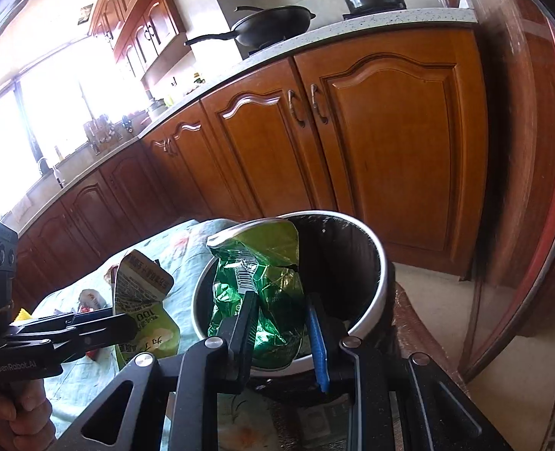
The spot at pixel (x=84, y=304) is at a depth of 29.1 cm.
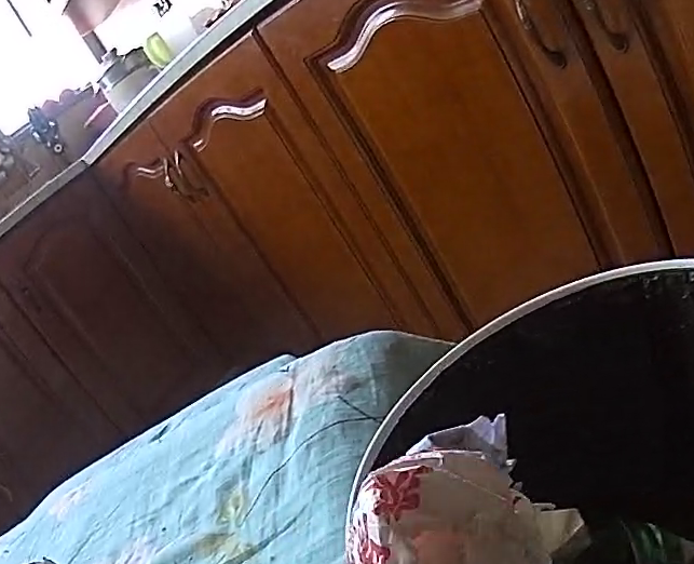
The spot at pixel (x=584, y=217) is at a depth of 74.9 cm.
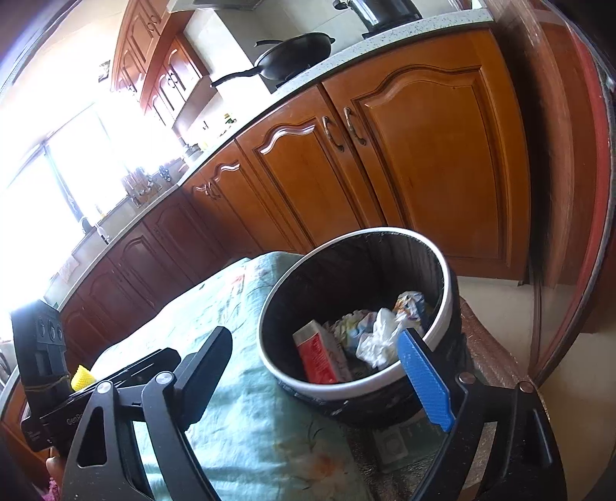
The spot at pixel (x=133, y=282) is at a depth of 127.4 cm.
